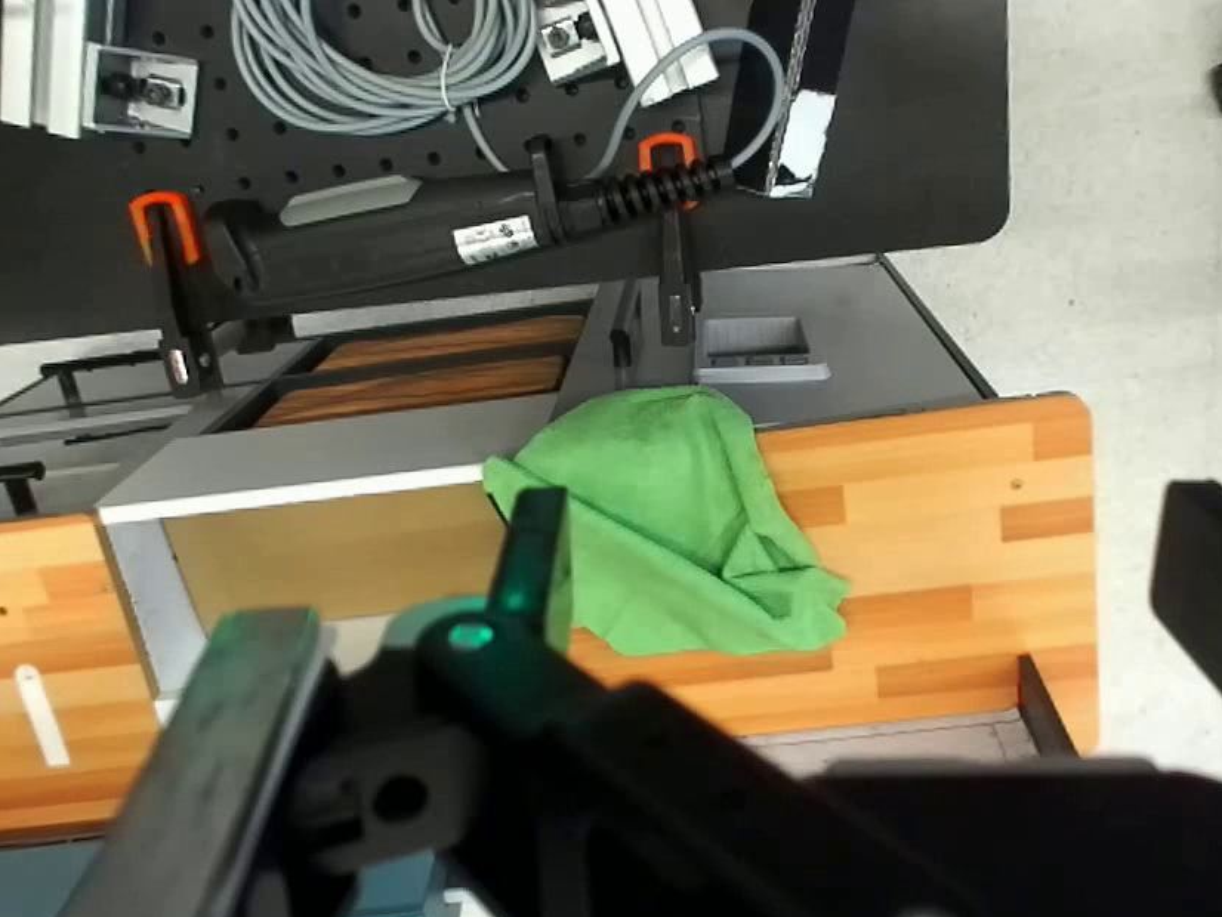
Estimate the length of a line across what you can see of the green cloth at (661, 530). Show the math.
Actual size ≈ 20.5 cm
Opposite edges: (588, 403), (732, 653)
Size in the image = √((732 - 588)² + (653 - 403)²) = 289 px
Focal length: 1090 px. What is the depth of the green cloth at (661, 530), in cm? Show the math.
Depth = focal length × actual size / size in the image = 1090 × 20.5 / 289 = 77.3 cm
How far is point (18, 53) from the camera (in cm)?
54.0
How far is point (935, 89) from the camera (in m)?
0.551
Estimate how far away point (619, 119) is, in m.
0.509
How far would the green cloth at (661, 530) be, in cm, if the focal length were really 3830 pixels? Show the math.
Depth = focal length × actual size / size in the image = 3830 × 20.5 / 289 = 271.7 cm
